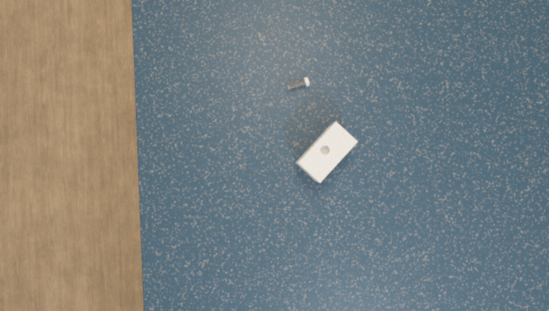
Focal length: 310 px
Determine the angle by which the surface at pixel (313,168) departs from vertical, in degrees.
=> 90 deg
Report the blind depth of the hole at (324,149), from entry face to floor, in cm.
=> 0.7 cm
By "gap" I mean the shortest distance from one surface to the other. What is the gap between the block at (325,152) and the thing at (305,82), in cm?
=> 5.7 cm
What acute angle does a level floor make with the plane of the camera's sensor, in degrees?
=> 1 deg
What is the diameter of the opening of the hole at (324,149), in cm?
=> 1.1 cm
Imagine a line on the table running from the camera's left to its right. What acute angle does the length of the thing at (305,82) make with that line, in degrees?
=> 17 deg
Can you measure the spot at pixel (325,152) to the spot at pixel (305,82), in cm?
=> 9.5 cm
